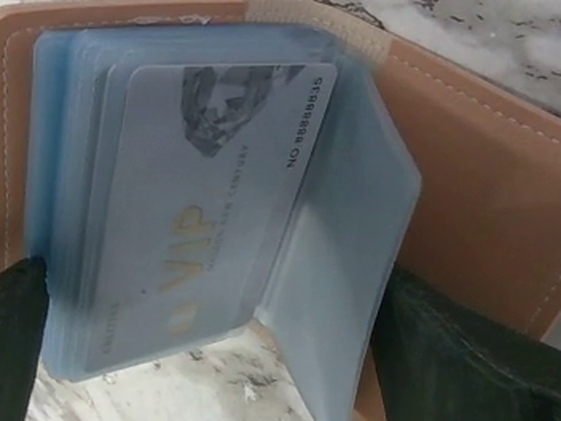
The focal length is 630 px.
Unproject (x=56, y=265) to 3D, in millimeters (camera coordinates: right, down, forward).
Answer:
(-49, 12, 134)

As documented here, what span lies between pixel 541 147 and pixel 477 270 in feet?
0.099

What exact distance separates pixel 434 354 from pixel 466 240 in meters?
0.046

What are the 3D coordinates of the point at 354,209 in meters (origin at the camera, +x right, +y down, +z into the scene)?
(0.016, 0.000, 0.137)

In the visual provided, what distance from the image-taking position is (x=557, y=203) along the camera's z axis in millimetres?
126

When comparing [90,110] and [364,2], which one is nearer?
[90,110]

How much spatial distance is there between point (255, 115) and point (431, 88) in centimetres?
3.8

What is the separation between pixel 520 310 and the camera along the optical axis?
0.136 metres

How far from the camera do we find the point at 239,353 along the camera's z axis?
0.214 meters

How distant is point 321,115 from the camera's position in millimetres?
146

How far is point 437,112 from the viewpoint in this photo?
137mm

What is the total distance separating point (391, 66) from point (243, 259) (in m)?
0.060

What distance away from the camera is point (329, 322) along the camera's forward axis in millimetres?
149

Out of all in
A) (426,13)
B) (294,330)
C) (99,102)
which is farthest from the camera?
(294,330)

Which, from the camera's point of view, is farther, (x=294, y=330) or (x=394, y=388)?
(x=294, y=330)

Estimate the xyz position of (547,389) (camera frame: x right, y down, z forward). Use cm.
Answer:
(2.9, 2.0, 7.2)

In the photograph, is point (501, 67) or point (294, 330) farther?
point (294, 330)

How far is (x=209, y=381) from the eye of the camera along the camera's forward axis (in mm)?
231

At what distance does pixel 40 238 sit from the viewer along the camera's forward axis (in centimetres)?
13.4

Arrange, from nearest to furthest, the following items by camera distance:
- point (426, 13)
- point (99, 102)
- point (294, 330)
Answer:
point (99, 102)
point (426, 13)
point (294, 330)

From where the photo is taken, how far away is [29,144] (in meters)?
0.126
